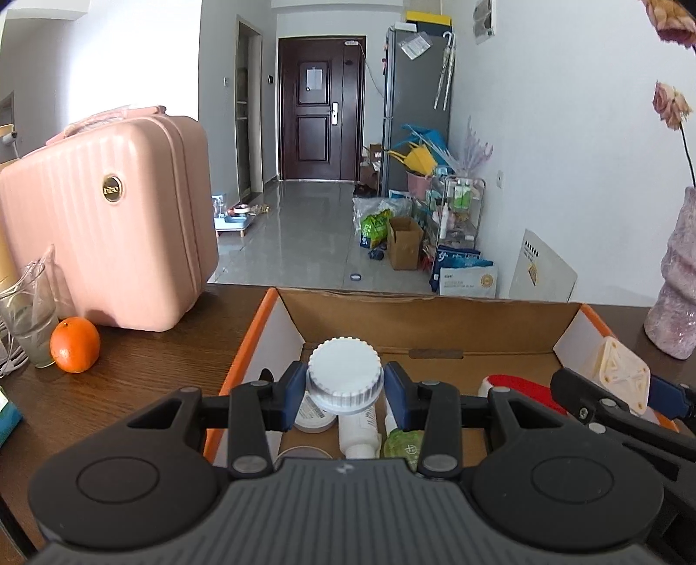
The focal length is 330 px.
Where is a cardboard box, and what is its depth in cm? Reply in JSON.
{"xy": [404, 236], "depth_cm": 204.5}
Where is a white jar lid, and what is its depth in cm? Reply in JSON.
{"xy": [344, 375], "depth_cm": 13.9}
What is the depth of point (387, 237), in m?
2.42
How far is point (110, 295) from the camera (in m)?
0.29
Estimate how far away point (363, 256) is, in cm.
235.8
